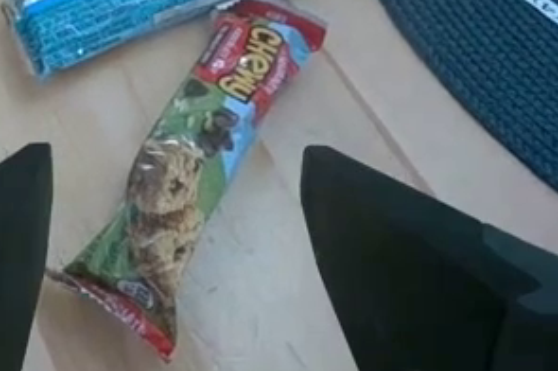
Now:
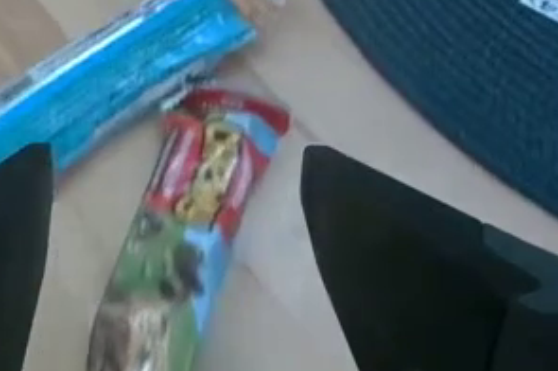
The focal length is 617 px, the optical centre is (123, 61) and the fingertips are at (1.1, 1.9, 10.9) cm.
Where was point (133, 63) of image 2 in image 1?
out of view
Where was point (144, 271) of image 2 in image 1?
[186, 122]
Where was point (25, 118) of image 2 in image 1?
out of view
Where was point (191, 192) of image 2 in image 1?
[234, 73]
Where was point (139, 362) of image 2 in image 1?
[172, 188]
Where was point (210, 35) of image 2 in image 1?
out of view
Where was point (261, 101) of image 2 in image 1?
[303, 18]
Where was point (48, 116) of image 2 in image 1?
out of view
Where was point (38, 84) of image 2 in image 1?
out of view
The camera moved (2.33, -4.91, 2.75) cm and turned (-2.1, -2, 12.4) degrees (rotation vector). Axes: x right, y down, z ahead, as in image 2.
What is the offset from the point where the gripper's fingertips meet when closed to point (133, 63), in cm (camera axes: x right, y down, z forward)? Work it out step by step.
Match in image 1: out of view, so can't triangulate
Depth by eye ≈ 19.8 cm
Right of the camera = (x − centre x) × depth ÷ focal length = (133 − 123) × 19.8 ÷ 617 = 0.3 cm
Down from the camera = (y − centre y) × depth ÷ focal length = (63 − 61) × 19.8 ÷ 617 = 0.1 cm
From the fingertips = (right, down, depth) − fingertips = (0.3, 0.1, 19.8) − (1.1, 1.9, 10.9) = (-0.8, -1.8, 8.9) cm
Between the fingers? no
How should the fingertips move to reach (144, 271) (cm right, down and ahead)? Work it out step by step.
Match in image 1: (186, 122)
Lens distortion: small
Corrected for the turn = (186, 122) rotated by (2.1, 2, -12.4) degrees = (217, 82)
Disparity in y = 82 − 271 = -189 px
Pixels from centre = 82 − 61 = 21 px
Depth = (focal length × move down − pixels from centre × move ahead) ÷ disparity = (617 × (-4.91) − 21 × 2.75) ÷ (-189) = (-3029.47 − 57.75) ÷ (-189) = -3087.22 ÷ (-189) = 16.3 cm
Right of the camera = (x − centre x) × depth ÷ focal length = (144 − 123) × 16.3 ÷ 617 = 0.6 cm
Down from the camera = (y − centre y) × depth ÷ focal length = (271 − 61) × 16.3 ÷ 617 = 5.5 cm
From the fingertips = (right, down, depth) − fingertips = (0.6, 5.5, 16.3) − (1.1, 1.9, 10.9) = (-0.5, 3.6, 5.4) cm
Between the fingers? no
